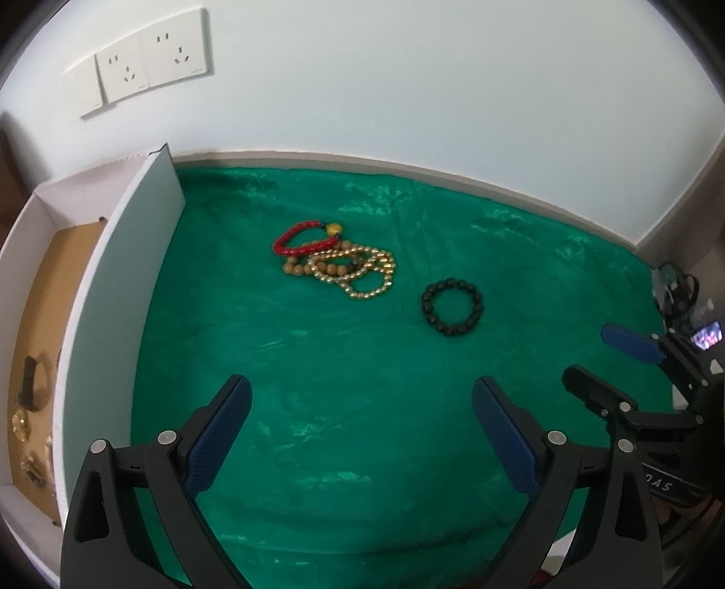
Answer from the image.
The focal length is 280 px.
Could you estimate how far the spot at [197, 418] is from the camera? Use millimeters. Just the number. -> 73
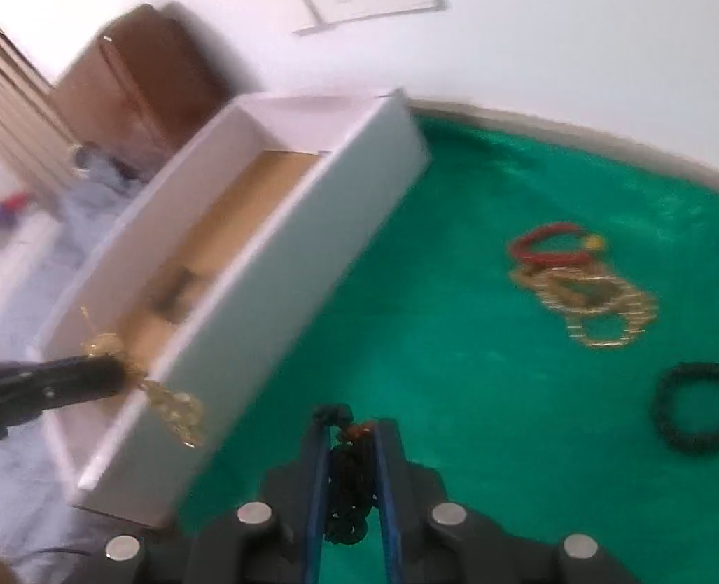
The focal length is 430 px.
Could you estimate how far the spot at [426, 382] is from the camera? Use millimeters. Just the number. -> 323
